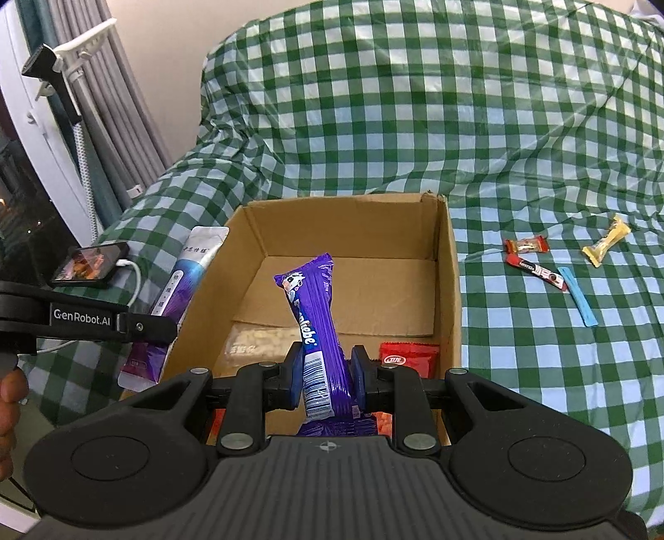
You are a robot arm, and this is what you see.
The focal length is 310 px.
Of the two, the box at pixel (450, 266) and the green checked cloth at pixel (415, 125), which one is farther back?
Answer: the green checked cloth
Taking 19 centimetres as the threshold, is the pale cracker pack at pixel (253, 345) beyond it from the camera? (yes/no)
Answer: yes
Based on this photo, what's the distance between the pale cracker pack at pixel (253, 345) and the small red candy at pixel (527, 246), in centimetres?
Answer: 40.1 centimetres
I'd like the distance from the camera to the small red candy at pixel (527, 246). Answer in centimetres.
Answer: 39.1 centimetres
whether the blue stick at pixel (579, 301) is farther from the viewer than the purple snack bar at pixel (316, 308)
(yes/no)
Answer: yes
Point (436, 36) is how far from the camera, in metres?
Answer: 0.413 metres
